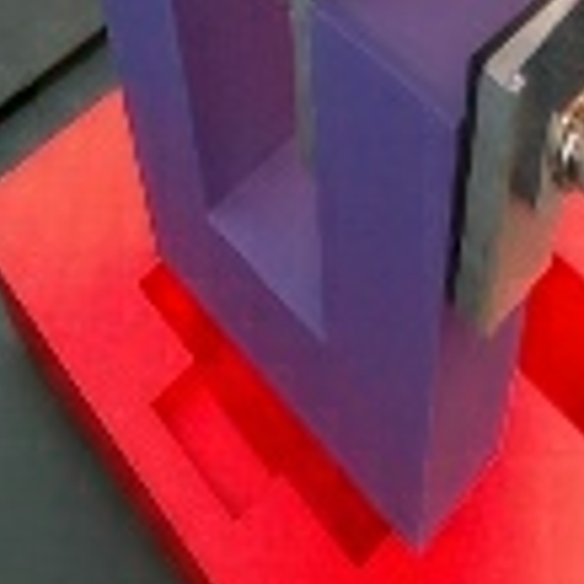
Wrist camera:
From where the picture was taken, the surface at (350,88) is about 13.5 centimetres away.
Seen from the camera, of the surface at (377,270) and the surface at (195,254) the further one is the surface at (195,254).
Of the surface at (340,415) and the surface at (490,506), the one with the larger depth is the surface at (490,506).
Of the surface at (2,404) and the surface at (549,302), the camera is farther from the surface at (2,404).
